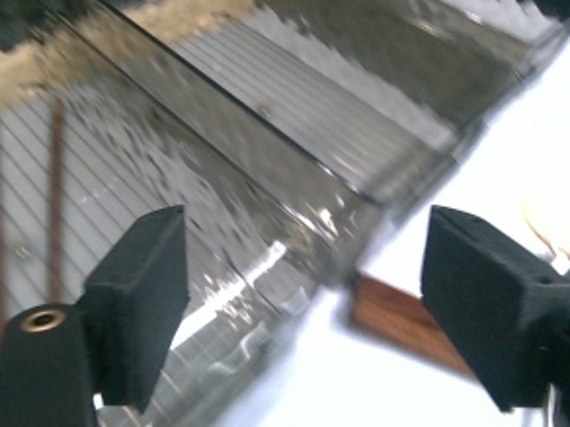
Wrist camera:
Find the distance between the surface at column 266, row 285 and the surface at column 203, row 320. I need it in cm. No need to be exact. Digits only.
4
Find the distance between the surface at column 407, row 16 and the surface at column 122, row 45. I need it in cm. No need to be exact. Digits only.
20
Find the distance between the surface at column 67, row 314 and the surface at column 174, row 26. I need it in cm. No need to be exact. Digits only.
34
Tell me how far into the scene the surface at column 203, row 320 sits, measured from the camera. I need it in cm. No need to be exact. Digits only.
21
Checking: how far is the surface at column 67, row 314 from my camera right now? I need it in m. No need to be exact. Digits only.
0.07
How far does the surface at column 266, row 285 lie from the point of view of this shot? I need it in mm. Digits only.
227
